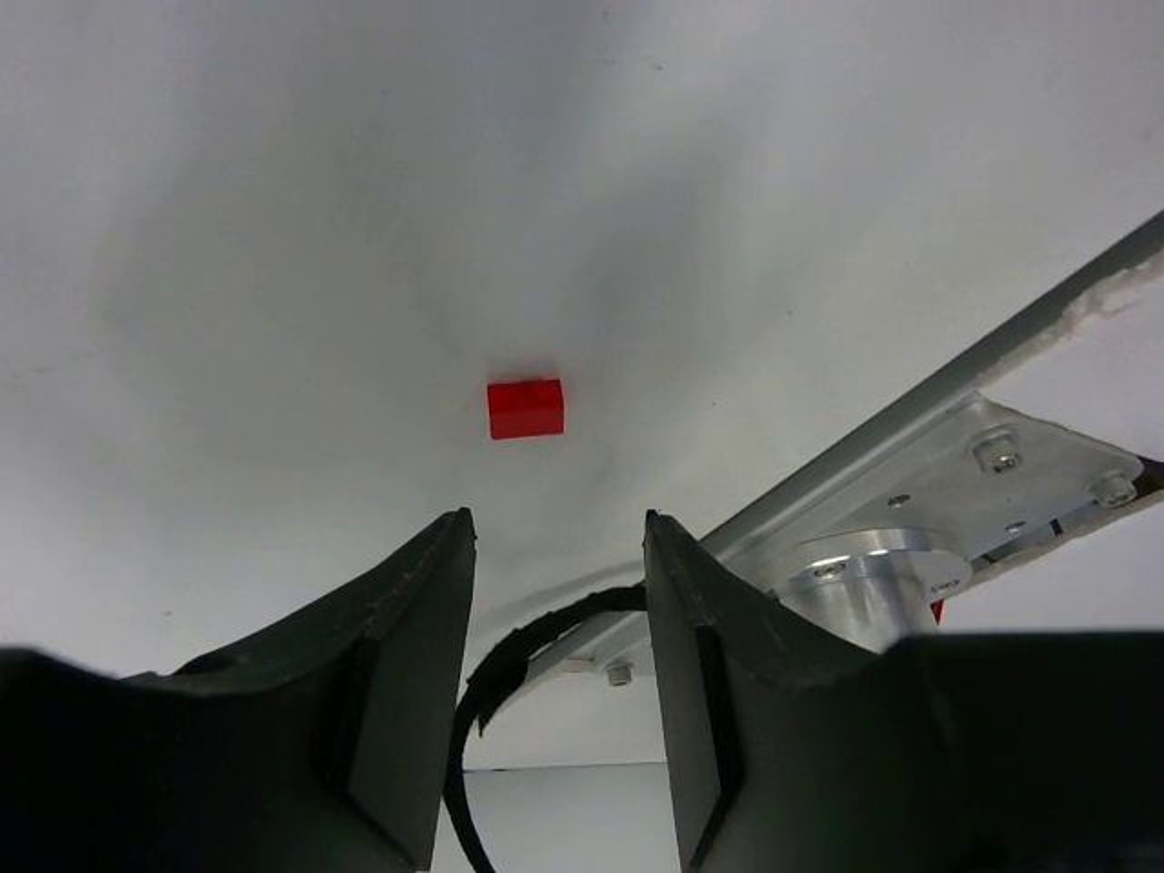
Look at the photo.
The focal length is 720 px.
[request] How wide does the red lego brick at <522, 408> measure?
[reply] about 0.015 m
